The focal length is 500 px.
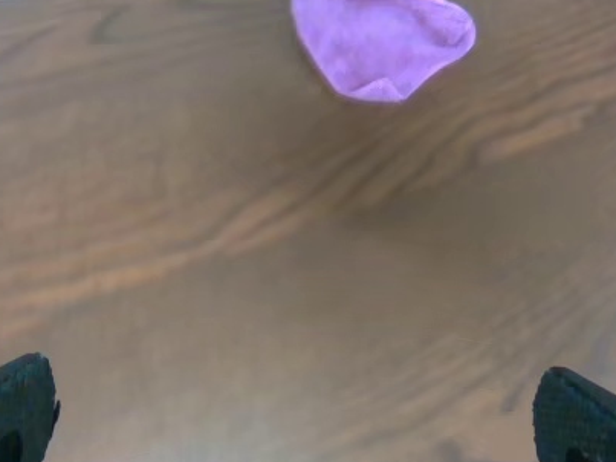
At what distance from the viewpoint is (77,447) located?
0.34 m

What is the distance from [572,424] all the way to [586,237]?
352 millimetres

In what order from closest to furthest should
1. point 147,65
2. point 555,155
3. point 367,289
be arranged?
1. point 367,289
2. point 555,155
3. point 147,65

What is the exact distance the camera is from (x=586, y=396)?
0.271 feet

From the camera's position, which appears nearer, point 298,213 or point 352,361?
point 352,361

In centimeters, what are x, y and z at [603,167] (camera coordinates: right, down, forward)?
(24.3, -5.2, 41.3)

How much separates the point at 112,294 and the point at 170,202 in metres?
0.09

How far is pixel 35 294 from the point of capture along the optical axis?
0.38 metres

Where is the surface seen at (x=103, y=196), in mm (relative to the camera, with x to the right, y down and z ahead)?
(-171, -29, 408)

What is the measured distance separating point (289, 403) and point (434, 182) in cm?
20.7

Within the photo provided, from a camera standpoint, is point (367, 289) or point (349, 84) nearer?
point (367, 289)

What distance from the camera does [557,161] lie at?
0.42 metres

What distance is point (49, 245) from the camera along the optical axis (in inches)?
15.48

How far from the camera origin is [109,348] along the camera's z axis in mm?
365

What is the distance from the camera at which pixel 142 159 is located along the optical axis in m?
0.42

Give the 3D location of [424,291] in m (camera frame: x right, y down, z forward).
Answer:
(0.087, 0.045, 0.378)

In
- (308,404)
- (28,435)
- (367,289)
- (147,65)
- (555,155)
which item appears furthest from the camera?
(147,65)

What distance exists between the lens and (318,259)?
38.8 cm

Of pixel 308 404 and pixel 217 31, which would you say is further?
pixel 217 31

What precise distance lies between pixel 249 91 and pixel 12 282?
253 mm

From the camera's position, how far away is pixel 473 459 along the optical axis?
1.108 feet

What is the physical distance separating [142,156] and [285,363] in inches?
8.32

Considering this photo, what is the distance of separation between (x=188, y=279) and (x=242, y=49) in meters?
0.22
